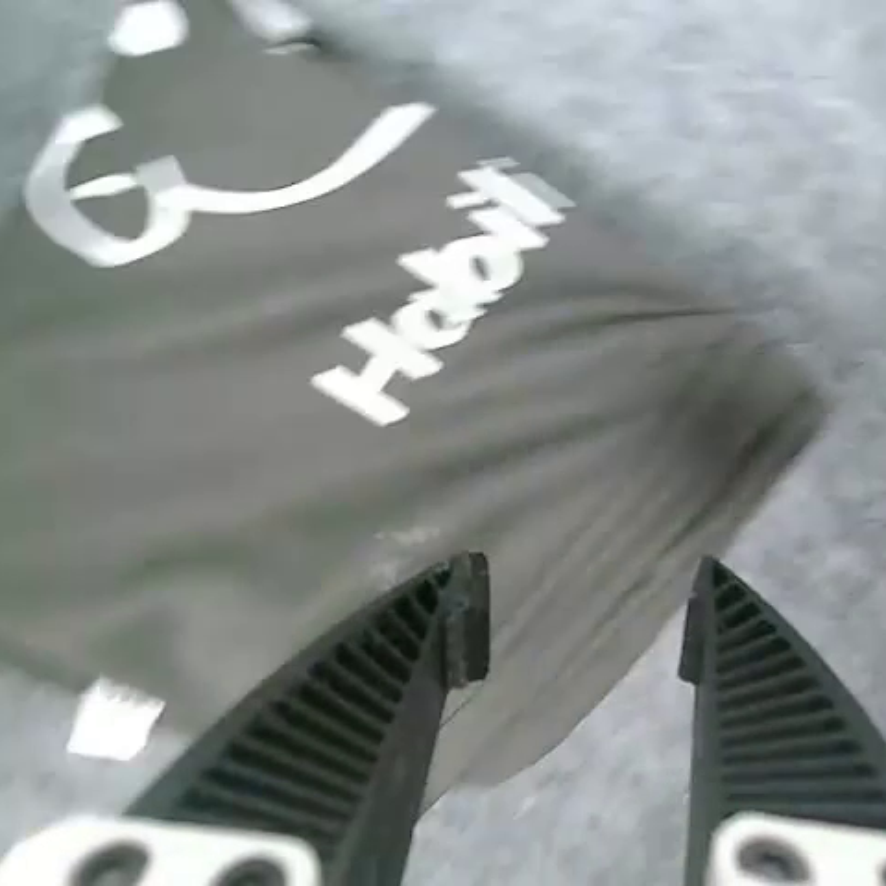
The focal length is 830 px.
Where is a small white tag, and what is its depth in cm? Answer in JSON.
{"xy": [115, 720], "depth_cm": 22.2}
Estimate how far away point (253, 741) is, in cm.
8.9
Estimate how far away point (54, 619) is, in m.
0.214
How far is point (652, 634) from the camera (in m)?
0.227
